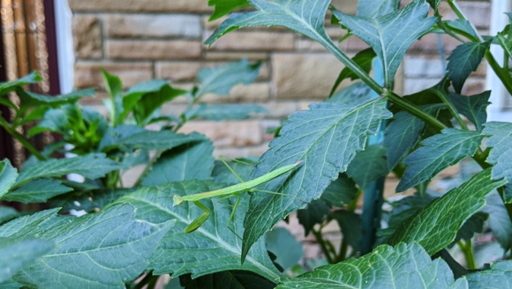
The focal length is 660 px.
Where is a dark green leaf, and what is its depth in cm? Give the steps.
Pixel: (201, 241)
Edge pixels: (126, 195), (278, 277)
Size in pixels = sqrt((278 - 126)^2 + (277 - 195)^2) = 173 px
Physical size: about 10.7 cm
Depth = focal length * physical size / size in pixels = 660 * 10.7 / 173 = 40.8 cm
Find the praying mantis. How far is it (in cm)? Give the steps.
Pixel: (229, 193)
Edge pixels: (173, 205), (300, 162)
Size in pixels = sqrt((300 - 173)^2 + (205 - 162)^2) = 134 px
Physical size: about 8.2 cm
Depth = focal length * physical size / size in pixels = 660 * 8.2 / 134 = 40.4 cm
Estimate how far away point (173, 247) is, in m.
0.391
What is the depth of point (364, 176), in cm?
52.5
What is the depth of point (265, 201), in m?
0.356
